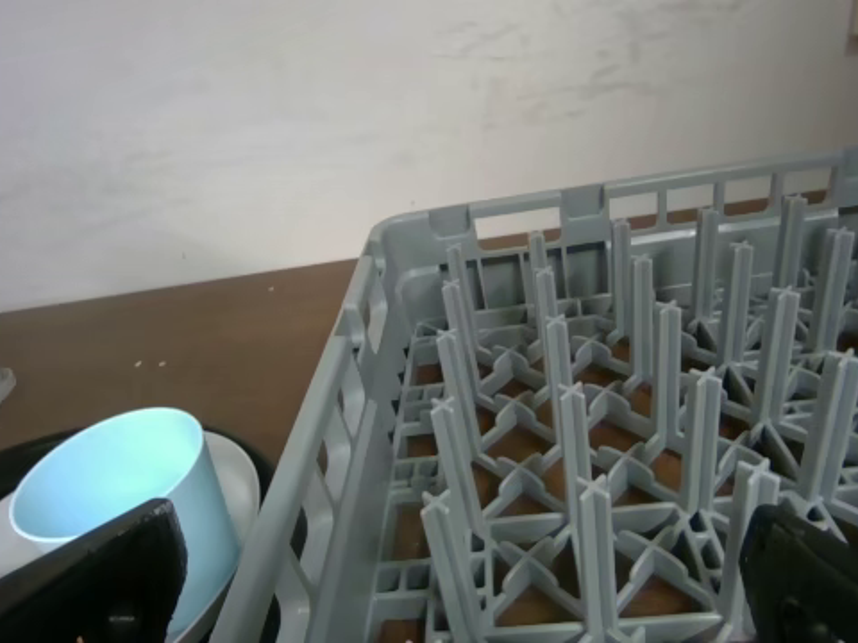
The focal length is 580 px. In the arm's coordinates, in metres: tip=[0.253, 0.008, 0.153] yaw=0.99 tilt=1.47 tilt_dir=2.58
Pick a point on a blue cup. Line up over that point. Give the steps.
Blue cup: pixel (113, 492)
Going straight down, the gripper lands: below the picture
Error right in the picture ≈ -0.188 m
Error up in the picture ≈ 0.133 m
Picture right, in the arm's axes = (cos(yaw), sin(yaw)) = (cos(0.99), sin(0.99)) = (0.549, 0.836)
Picture up, in the arm's axes = (-sin(yaw), cos(yaw)) = (-0.836, 0.549)
Move = error right · picture right + error up · picture up = -0.188 · (0.549, 0.836) + 0.133 · (-0.836, 0.549) = (-0.214, -0.084) m
Goal = tip + move = (0.253, 0.008) + (-0.214, -0.084) = (0.039, -0.076) m
Length of the move = √((-0.214)² + (-0.084)²) = 0.230 m
Lined up before the move (within 0.02 m)? 0.230 ≥ 0.02, so no
